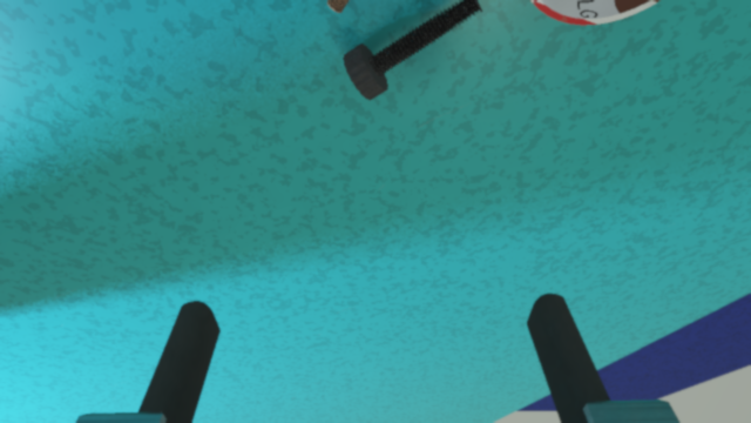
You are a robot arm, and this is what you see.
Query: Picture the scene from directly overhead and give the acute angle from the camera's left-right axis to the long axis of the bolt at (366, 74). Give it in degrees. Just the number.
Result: 34
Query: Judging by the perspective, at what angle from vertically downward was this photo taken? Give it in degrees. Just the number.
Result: 52
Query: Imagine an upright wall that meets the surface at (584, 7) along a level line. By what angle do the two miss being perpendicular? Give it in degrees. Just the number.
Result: 73
